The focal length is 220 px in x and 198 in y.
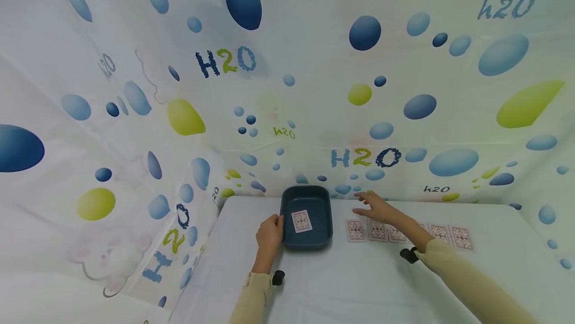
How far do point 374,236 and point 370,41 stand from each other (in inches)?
23.05

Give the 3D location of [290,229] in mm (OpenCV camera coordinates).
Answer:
(-10, 252, 713)

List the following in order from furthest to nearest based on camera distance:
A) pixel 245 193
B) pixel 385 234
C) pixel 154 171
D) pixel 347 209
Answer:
pixel 245 193 > pixel 347 209 > pixel 385 234 > pixel 154 171

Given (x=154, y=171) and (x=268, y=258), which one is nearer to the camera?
(x=154, y=171)

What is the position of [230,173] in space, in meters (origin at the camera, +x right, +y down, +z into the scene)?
(-0.231, 0.049, 0.789)

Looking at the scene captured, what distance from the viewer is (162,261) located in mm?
476

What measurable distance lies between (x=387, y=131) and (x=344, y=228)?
1.193 ft

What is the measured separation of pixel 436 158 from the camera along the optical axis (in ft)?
2.03

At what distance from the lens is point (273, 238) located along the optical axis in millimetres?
575

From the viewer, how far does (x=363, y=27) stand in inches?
15.54

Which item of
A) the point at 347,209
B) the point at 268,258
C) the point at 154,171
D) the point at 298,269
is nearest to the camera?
the point at 154,171

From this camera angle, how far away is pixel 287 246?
2.182ft

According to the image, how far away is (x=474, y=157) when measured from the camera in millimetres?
605

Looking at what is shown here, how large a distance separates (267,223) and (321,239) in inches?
7.33

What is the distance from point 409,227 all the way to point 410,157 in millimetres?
245

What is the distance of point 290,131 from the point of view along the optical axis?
2.068ft

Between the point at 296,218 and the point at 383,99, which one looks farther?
the point at 296,218

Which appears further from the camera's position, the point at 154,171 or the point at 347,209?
the point at 347,209

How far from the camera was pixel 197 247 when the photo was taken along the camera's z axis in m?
0.65

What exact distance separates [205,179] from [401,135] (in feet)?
2.06

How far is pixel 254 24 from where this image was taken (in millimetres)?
427

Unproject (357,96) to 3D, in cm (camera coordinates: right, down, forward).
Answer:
(14.8, -16.6, 49.5)

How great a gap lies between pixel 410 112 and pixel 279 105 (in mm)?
328
